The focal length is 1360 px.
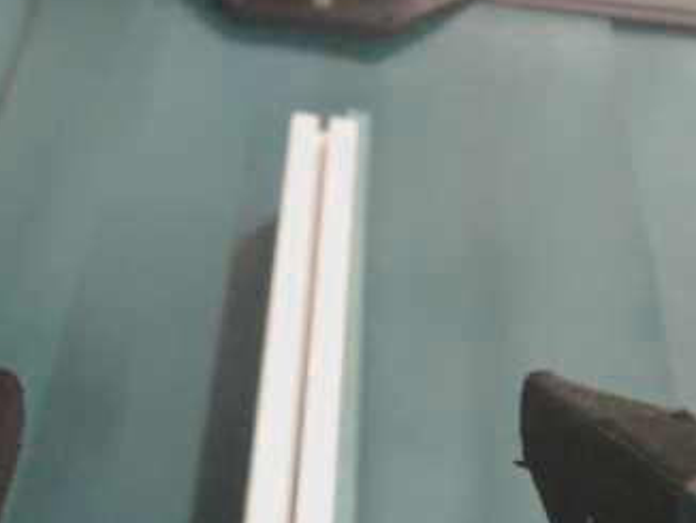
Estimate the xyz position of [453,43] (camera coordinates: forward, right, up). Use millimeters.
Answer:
(728, 56, 115)

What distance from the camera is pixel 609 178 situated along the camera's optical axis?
2.178 feet

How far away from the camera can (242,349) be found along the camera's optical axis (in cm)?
55.5

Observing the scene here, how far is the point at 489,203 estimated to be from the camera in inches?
25.11

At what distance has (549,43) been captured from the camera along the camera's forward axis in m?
0.739

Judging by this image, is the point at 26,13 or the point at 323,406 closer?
the point at 323,406

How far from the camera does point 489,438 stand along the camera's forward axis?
54.1 centimetres

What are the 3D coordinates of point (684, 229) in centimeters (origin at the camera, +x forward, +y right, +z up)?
(64.9, 15.9, 1.5)

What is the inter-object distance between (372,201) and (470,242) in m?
0.049

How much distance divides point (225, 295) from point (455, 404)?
108mm

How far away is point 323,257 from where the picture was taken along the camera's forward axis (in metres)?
0.564

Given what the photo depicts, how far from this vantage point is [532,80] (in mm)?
712

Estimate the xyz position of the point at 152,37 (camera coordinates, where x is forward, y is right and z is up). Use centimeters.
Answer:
(69.8, -10.0, 11.4)

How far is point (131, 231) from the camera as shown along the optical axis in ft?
1.951

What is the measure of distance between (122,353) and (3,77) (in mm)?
186

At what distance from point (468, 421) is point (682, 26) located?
320 millimetres

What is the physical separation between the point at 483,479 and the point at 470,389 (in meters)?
0.044

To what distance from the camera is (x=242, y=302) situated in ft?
1.882

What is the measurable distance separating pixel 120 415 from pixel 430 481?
0.123 metres
